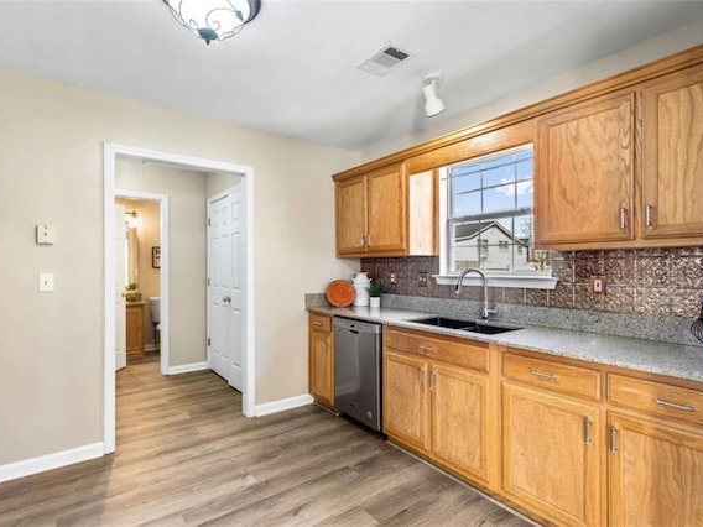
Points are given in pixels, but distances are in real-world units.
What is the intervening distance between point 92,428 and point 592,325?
3.28 metres

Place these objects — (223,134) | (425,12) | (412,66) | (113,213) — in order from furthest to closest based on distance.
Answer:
(223,134) → (113,213) → (412,66) → (425,12)

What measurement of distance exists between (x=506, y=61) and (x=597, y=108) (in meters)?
0.62

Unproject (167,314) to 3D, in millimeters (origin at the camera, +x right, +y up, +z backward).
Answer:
(-2210, -619, -4636)

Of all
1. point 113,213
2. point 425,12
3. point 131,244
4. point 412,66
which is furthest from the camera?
point 131,244

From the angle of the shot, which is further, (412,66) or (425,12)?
(412,66)

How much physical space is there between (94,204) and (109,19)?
4.11ft

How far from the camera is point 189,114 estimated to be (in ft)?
10.1

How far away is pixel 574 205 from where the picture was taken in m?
2.00

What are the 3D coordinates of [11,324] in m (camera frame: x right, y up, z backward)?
(-2.10, -0.38, -2.41)

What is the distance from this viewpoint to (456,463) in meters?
2.25

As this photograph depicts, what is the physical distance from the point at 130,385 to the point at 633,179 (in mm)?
4755

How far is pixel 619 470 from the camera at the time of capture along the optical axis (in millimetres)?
1564

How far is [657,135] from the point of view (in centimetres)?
170

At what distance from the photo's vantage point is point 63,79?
99.3 inches

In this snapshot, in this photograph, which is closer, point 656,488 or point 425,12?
point 656,488

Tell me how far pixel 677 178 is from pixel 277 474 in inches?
105

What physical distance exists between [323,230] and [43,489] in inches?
107

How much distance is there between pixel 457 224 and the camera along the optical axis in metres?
3.14

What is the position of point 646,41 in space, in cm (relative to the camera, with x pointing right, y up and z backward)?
(158, 119, -199)

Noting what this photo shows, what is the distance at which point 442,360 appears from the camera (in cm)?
233

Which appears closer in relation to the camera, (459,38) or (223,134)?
(459,38)

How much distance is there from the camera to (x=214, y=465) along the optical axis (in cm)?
251
